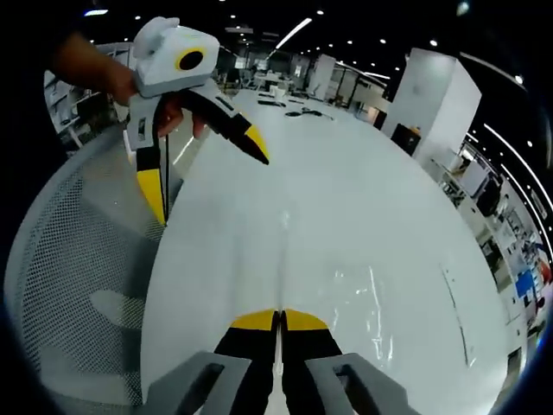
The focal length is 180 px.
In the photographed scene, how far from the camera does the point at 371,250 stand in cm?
29.7

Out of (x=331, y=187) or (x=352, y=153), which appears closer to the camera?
(x=331, y=187)

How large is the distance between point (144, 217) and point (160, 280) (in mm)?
103

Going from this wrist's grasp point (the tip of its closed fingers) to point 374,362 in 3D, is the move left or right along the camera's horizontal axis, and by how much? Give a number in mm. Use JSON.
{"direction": "right", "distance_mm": 118}

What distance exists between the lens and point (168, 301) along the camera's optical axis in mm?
172

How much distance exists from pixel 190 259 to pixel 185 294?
48 mm

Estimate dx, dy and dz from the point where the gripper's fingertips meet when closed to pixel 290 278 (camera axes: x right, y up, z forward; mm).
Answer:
(6, -19, 104)

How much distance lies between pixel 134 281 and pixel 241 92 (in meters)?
1.339

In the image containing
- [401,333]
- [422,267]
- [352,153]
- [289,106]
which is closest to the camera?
[401,333]

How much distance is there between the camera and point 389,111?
6.797ft

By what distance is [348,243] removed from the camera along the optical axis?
0.296 m

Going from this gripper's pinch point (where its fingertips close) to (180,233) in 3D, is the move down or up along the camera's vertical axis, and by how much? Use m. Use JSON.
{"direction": "up", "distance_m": 0.039}

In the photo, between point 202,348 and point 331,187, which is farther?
point 331,187

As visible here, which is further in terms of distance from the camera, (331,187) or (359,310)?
(331,187)

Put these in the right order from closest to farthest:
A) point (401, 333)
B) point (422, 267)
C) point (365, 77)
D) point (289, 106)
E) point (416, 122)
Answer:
point (401, 333) → point (422, 267) → point (289, 106) → point (416, 122) → point (365, 77)

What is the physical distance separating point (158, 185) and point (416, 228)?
0.546m

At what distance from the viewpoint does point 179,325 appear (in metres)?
0.157

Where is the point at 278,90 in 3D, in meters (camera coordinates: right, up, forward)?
(0.010, 0.892, 0.996)

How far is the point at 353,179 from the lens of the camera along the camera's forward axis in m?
0.460

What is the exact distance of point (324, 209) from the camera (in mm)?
340

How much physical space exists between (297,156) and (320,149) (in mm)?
131

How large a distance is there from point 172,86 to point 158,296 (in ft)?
0.741

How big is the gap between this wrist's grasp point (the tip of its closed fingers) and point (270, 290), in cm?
9.3

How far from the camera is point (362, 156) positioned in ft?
2.029

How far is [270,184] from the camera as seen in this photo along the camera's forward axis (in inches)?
13.96

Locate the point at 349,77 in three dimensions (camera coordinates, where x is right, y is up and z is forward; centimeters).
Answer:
(232.3, 466.9, 413.0)

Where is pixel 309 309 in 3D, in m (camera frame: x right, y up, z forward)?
(0.041, -0.109, 0.207)
